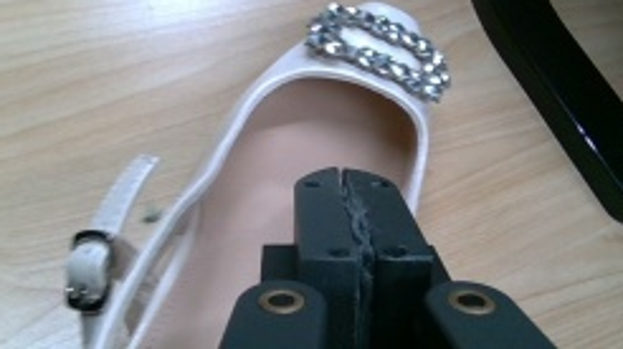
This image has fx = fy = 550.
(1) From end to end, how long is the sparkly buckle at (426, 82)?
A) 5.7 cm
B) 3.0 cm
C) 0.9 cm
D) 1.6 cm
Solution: A)
